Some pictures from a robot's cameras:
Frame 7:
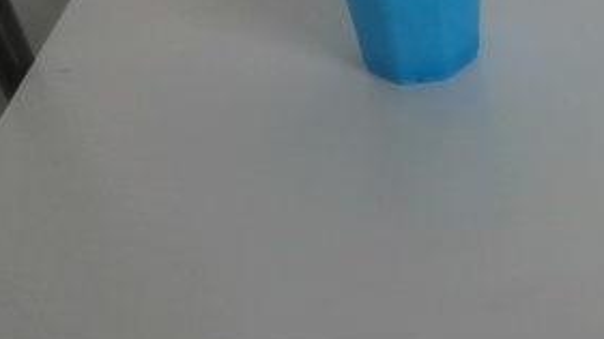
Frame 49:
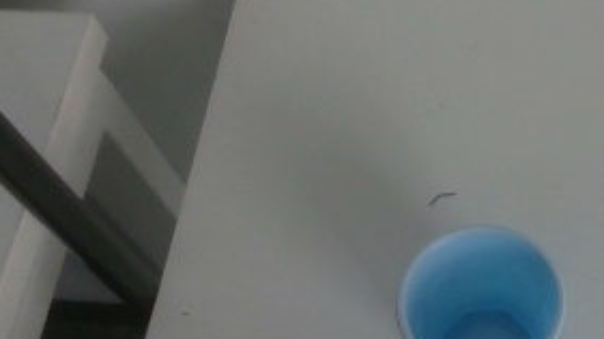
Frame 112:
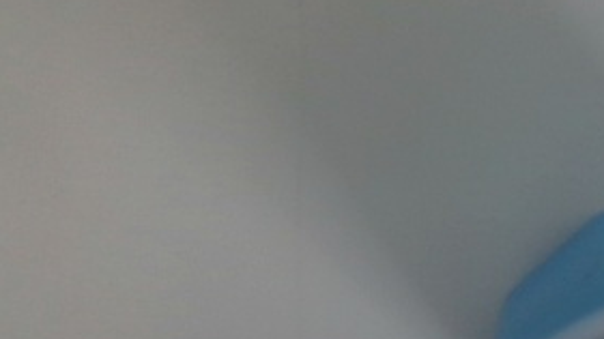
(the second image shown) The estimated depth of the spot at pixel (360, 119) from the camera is 56.9 cm.
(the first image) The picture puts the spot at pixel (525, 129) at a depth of 36.6 cm.
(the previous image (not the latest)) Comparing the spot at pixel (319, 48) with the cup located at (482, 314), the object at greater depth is the spot at pixel (319, 48).
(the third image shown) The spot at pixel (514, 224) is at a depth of 15.3 cm.
